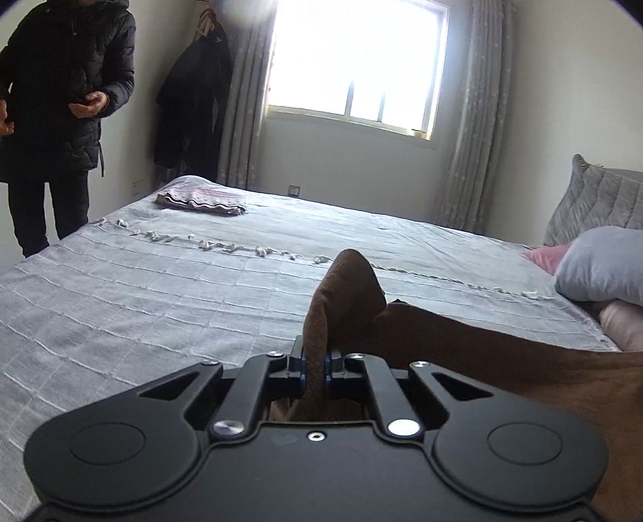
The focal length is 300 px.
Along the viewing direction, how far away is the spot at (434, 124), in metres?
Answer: 2.085 m
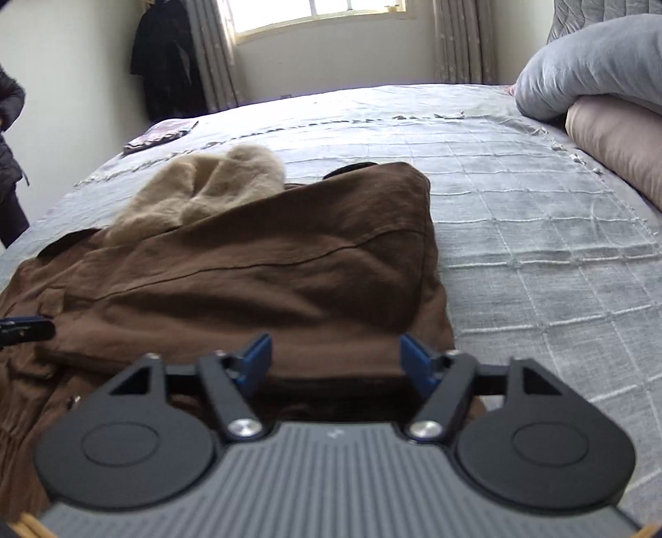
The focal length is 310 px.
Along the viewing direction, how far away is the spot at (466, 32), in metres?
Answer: 1.536 m
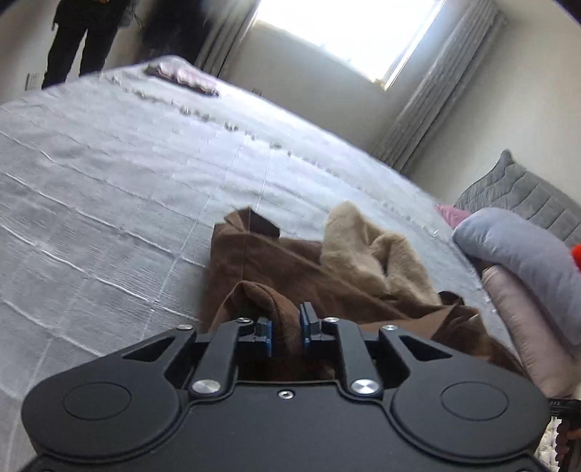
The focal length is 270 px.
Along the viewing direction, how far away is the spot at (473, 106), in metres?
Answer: 1.762 m
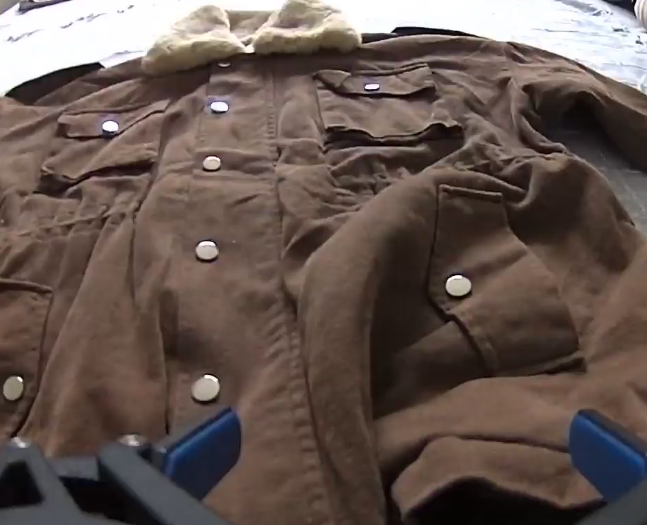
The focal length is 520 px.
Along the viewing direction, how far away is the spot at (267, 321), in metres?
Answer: 0.292 m
